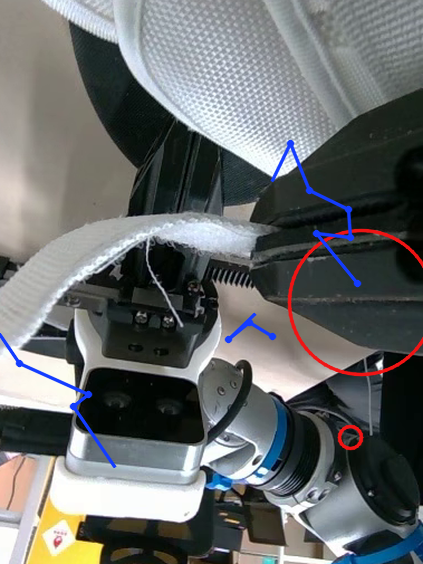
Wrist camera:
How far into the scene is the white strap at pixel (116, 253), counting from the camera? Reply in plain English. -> Estimated at 0.077 metres.
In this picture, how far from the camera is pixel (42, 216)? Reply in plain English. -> That's 0.232 metres.
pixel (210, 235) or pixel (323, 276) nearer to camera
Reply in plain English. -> Pixel (323, 276), by the look of it.
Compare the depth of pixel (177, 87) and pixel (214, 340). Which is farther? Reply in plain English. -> pixel (214, 340)
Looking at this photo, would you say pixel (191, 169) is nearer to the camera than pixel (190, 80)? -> no
